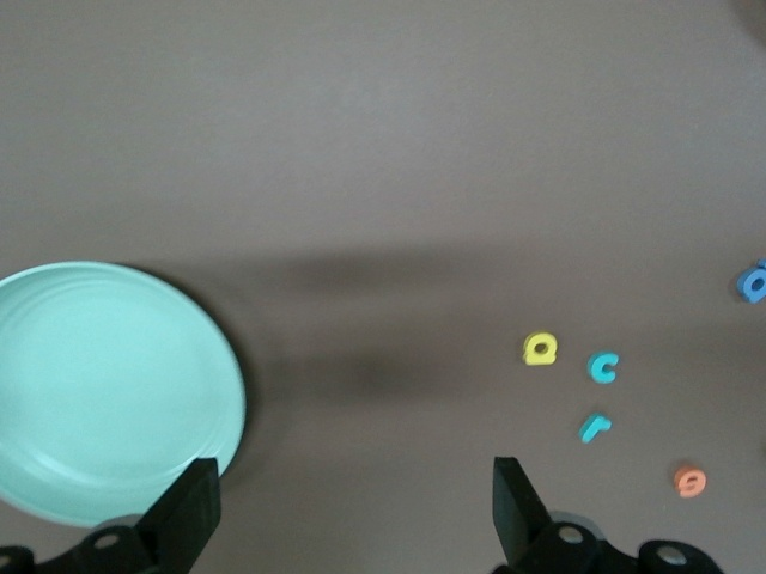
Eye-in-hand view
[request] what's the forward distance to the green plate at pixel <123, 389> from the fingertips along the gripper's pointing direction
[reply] 17.7 centimetres
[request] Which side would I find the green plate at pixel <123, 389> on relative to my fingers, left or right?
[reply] Left
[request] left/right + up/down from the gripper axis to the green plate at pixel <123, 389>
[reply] Left: 18.6 centimetres and down: 2.6 centimetres
